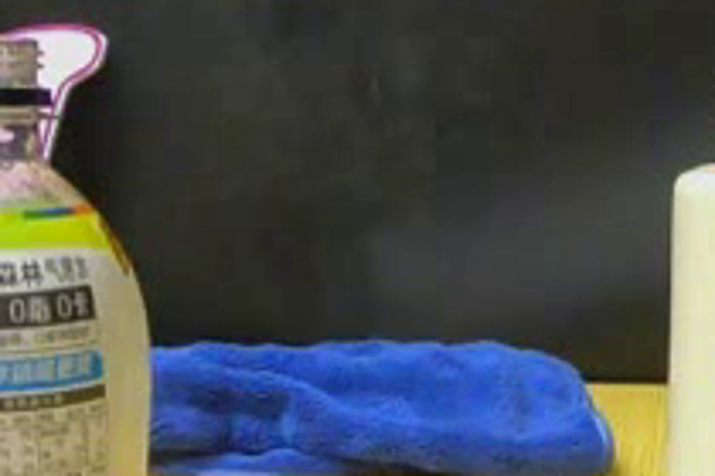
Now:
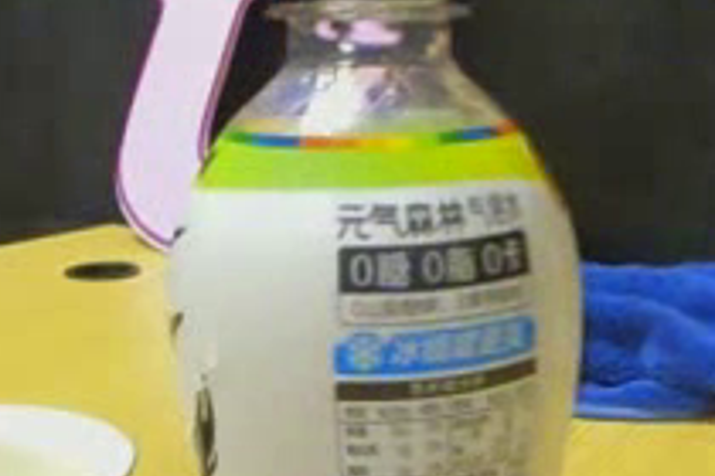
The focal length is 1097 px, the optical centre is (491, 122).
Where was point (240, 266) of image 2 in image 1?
out of view
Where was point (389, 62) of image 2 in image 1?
[1, 157]
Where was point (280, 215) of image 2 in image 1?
out of view
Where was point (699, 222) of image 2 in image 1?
[340, 306]
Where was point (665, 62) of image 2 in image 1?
[302, 157]
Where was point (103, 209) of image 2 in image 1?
out of view
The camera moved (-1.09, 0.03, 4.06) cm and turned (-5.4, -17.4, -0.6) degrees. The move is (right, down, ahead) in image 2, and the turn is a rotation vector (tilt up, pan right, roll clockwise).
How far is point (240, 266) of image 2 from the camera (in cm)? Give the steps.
Match in image 1: out of view, so can't triangulate
Depth by eye ≈ 12.5 cm
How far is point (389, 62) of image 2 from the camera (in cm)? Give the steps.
Match in image 1: (1, 157)
Lens distortion: too large to triangulate
Depth by eye ≈ 13.8 cm
